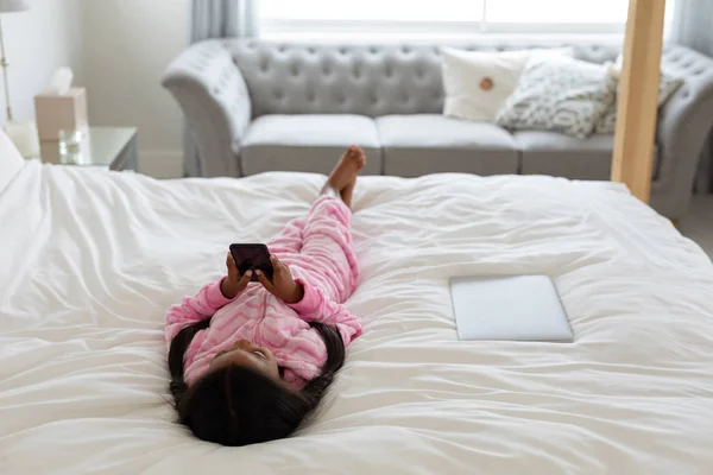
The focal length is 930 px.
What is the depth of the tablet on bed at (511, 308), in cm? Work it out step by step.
Opposite edges: (453, 308), (564, 308)
Physical span ≈ 23.8 cm
Span in the image = 564 − 453 = 111 px
Distance = focal length × physical span ÷ span in the image = 930 × 23.8 ÷ 111 = 199.4 cm
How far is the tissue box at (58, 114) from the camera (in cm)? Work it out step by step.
Opposite edges: (55, 94), (55, 141)
Physical span ≈ 18.0 cm
Span in the image = 141 − 94 = 47 px
Distance = focal length × physical span ÷ span in the image = 930 × 18.0 ÷ 47 = 356.2 cm
